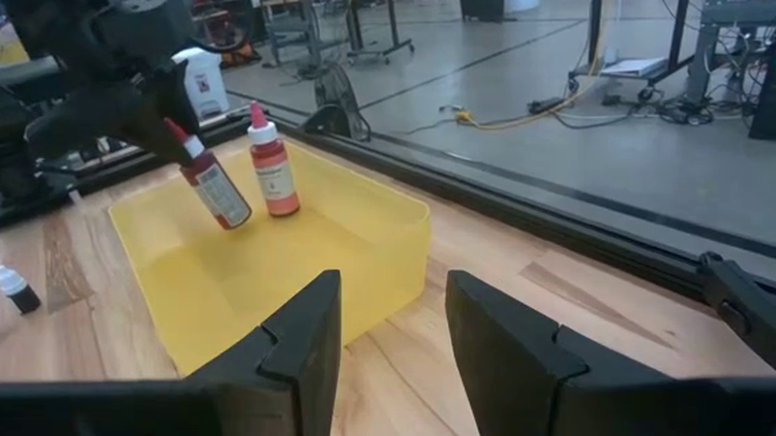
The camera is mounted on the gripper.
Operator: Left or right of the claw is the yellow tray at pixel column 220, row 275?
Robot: left
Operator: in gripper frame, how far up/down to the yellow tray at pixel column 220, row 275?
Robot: down: 138 millimeters
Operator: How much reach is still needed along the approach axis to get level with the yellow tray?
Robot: 253 millimeters
